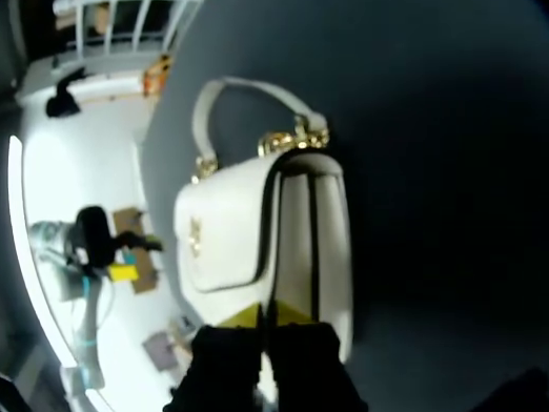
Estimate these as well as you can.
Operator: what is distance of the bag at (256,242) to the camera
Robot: 10.5 centimeters
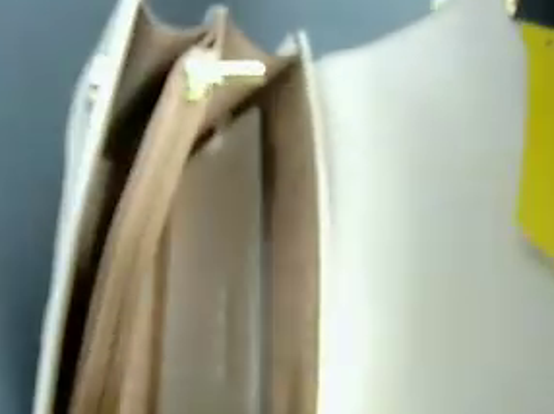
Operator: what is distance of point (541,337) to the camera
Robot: 7.1 centimeters
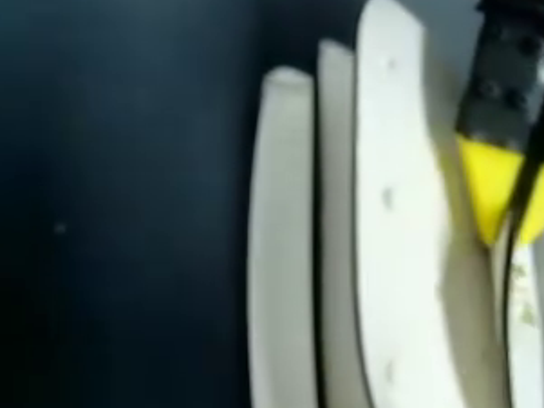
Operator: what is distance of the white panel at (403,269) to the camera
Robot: 10.5 centimeters
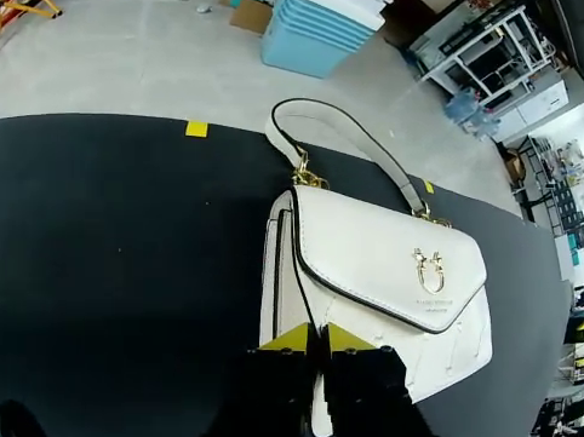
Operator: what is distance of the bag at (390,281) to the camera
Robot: 13.2 centimeters
